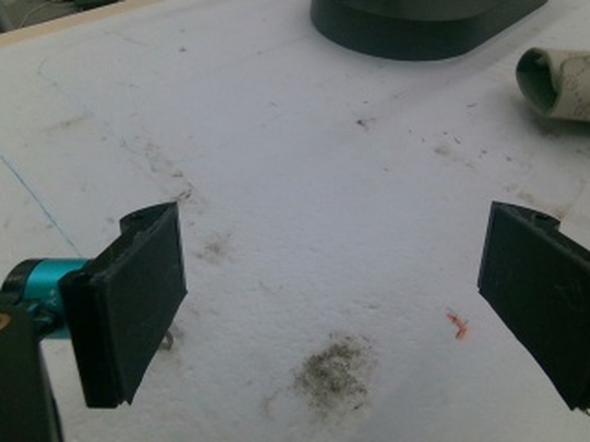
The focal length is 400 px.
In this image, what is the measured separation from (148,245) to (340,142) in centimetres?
17.0

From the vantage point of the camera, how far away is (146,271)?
82 mm

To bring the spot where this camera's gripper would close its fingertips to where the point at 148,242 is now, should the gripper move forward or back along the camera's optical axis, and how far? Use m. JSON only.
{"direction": "back", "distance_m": 0.029}

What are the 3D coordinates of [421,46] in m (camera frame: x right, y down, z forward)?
(0.096, -0.132, 0.300)

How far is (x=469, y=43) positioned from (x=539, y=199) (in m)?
0.170

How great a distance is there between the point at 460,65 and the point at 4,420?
0.344m

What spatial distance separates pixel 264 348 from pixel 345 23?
261 millimetres

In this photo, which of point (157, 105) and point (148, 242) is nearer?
point (148, 242)

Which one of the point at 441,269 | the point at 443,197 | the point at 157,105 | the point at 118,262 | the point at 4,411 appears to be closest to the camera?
the point at 4,411

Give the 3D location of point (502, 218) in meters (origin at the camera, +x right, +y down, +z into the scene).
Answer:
(0.050, -0.001, 0.096)

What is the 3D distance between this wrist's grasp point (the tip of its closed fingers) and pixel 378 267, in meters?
0.067

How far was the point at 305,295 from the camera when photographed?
0.162m

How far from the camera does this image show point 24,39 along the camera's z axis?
310 mm

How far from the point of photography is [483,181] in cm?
21.7

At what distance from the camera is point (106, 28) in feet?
1.081

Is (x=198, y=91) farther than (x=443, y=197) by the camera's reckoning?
Yes

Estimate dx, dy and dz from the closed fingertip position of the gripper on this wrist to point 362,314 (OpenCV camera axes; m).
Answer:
(0.016, 0.030, 0.045)

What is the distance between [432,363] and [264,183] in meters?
0.116

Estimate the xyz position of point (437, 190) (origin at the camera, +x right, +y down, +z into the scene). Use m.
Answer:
(0.075, -0.016, 0.210)

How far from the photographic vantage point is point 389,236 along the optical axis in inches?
7.32

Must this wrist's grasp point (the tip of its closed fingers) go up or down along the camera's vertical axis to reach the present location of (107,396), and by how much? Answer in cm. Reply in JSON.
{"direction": "down", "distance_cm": 2.5}

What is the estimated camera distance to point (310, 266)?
17.2cm

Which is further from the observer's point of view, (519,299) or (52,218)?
(52,218)

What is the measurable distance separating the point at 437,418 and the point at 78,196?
184 mm

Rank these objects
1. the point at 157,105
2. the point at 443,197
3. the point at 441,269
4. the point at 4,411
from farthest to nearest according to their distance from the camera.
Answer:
the point at 157,105, the point at 443,197, the point at 441,269, the point at 4,411

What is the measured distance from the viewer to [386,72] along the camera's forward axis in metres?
0.298

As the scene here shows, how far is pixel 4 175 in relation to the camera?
0.665 feet
